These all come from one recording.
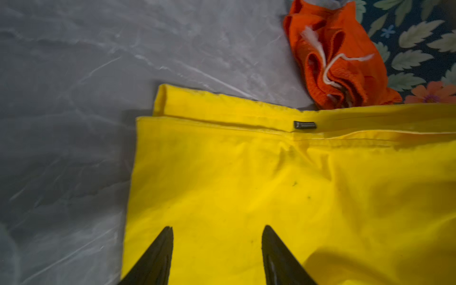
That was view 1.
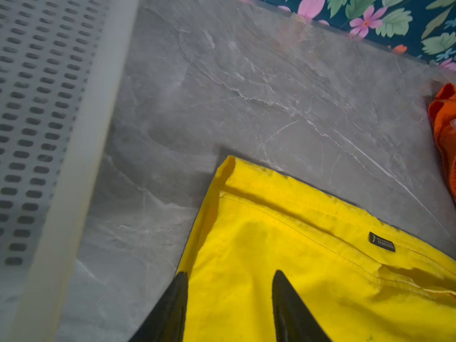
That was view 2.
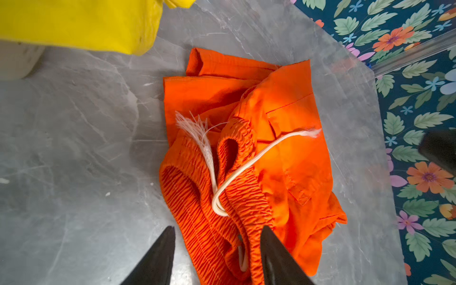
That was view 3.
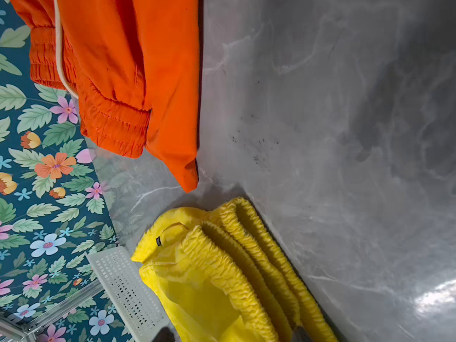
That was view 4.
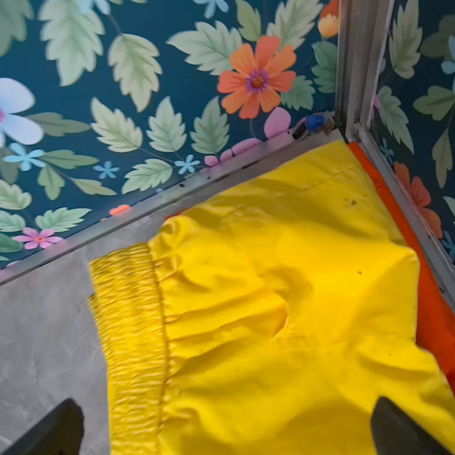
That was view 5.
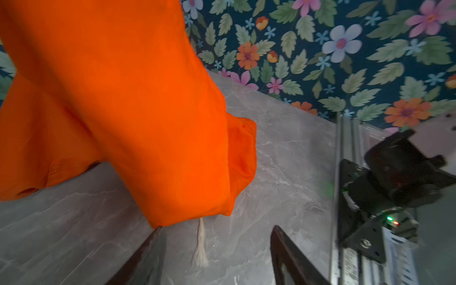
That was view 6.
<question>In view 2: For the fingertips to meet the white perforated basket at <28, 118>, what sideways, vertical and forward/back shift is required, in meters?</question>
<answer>left: 0.171, then up: 0.054, then forward: 0.106</answer>
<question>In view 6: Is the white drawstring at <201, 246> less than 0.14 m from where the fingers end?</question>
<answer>No.</answer>
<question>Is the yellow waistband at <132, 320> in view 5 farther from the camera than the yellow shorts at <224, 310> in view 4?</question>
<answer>Yes.</answer>
